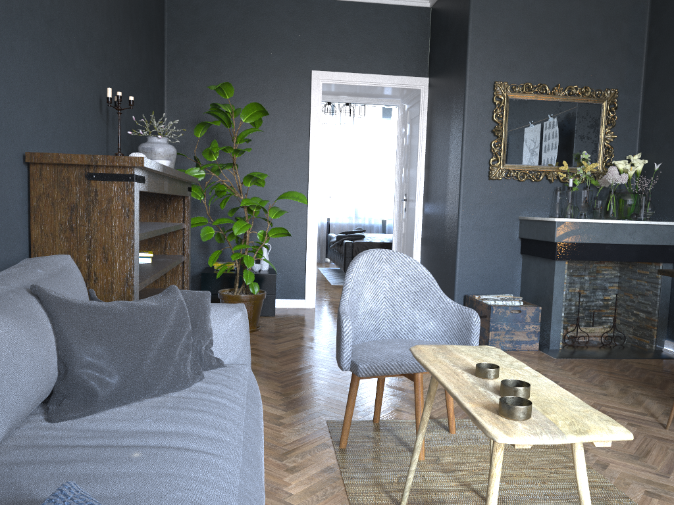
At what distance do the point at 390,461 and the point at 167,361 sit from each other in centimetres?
105

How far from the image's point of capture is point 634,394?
3295 millimetres

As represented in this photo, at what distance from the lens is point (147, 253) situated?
3574 mm

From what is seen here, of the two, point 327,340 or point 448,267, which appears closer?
point 327,340

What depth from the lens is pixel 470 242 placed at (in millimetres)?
4727

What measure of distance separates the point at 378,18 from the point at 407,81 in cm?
65

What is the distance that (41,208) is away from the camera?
2349 millimetres

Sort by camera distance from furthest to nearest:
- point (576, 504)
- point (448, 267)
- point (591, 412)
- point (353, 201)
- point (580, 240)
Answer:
point (353, 201) → point (448, 267) → point (580, 240) → point (576, 504) → point (591, 412)

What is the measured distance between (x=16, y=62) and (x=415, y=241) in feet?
13.6

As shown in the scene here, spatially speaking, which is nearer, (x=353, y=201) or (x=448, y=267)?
(x=448, y=267)

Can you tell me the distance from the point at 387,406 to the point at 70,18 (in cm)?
246

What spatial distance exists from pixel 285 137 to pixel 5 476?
4682mm

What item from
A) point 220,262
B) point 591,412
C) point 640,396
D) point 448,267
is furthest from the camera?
point 220,262

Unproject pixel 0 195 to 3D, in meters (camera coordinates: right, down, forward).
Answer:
(-1.22, -0.24, 2.12)

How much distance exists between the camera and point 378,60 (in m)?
5.62

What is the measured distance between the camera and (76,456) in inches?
51.3

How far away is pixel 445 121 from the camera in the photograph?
16.7ft

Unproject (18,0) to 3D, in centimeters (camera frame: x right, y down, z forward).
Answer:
(-122, -100, 223)

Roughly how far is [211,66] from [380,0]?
172cm

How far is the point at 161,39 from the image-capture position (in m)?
5.23

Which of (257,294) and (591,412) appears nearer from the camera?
(591,412)

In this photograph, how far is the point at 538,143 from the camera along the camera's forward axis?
15.4ft

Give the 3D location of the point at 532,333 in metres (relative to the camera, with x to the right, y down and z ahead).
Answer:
(1.42, 0.52, 4.24)
